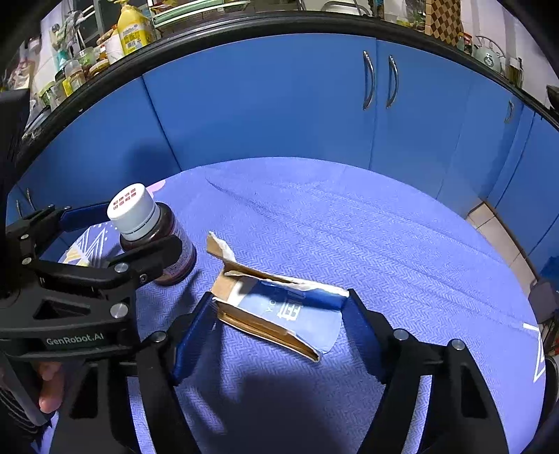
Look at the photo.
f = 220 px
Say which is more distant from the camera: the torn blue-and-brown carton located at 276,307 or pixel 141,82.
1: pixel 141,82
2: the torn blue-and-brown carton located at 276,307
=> 1
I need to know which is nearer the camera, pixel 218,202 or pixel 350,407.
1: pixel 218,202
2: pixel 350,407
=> 2
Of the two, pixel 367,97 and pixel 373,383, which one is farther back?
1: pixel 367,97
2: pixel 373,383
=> 1
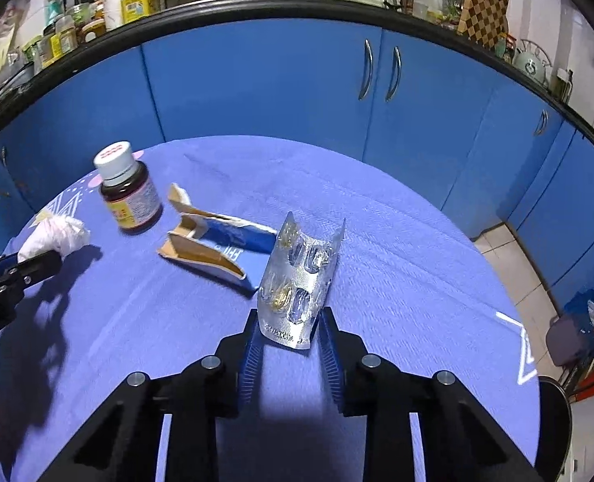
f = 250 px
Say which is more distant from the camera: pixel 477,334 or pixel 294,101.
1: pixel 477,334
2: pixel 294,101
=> 2
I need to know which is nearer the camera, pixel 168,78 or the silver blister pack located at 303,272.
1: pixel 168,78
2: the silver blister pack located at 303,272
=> 2
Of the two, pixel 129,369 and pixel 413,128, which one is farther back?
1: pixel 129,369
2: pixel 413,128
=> 2
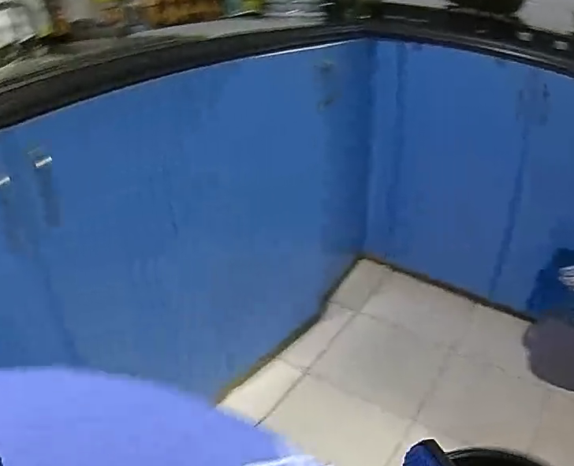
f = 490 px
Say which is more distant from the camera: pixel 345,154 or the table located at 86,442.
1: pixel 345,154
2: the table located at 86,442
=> 1
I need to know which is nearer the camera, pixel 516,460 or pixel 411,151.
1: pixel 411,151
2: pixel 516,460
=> 2
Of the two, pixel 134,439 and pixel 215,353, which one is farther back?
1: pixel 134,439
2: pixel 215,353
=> 2
